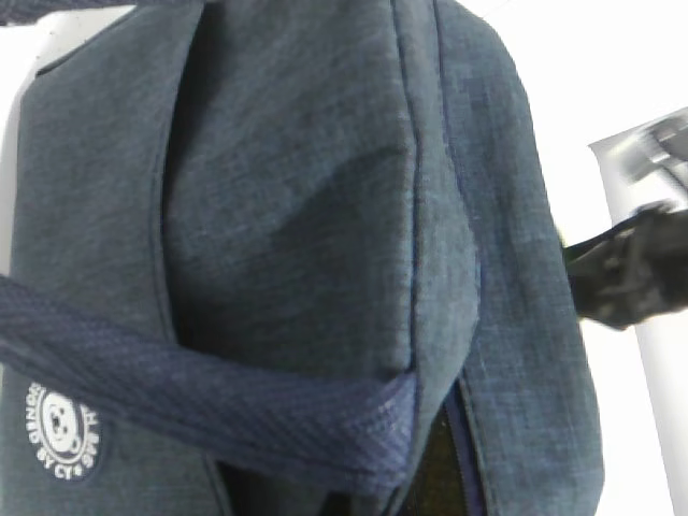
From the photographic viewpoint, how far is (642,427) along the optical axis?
1.813ft

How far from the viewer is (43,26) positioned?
0.968 feet

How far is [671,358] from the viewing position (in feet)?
1.90

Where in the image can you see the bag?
[302,194]

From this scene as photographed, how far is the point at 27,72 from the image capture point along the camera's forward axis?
11.06 inches

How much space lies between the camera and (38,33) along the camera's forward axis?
29.2 cm

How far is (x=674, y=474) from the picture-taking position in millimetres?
553

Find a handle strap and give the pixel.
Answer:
(215, 410)
